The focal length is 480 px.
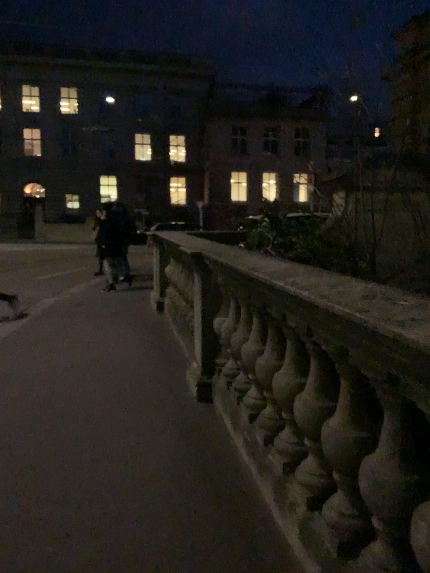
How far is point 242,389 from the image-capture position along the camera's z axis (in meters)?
2.75

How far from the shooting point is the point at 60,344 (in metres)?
4.71

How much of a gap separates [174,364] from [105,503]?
1935 mm

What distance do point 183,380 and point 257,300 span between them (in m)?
1.54

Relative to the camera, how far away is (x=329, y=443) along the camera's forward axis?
1565mm

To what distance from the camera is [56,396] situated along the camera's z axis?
341 cm

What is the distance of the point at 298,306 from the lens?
5.81 feet

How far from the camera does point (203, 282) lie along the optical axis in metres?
3.51

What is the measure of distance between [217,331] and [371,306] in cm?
219

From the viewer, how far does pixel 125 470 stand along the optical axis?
2414 millimetres

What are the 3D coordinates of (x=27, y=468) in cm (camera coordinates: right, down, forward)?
(-95, 96, 245)

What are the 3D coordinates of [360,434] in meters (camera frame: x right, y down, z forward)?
(0.46, 0.49, 1.52)

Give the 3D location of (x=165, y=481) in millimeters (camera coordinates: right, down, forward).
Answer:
(-232, 966, 2309)

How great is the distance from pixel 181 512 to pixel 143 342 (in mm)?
2734

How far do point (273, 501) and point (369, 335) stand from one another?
1.17m

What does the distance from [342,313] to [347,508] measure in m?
0.73

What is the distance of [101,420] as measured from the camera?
2.99 meters

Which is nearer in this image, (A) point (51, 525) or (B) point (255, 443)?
(A) point (51, 525)

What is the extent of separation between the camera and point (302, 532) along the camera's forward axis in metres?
1.78
